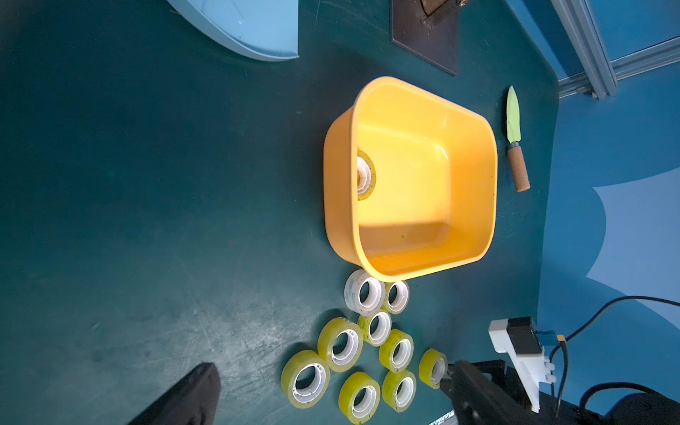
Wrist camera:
> Checking: how far is the yellowish roll seen at (341,360) from my camera right now, in centimeters?
24.7
> Can the hand, opened 9 cm, get around the tape roll seen at (303,397)? (yes/no)
Yes.
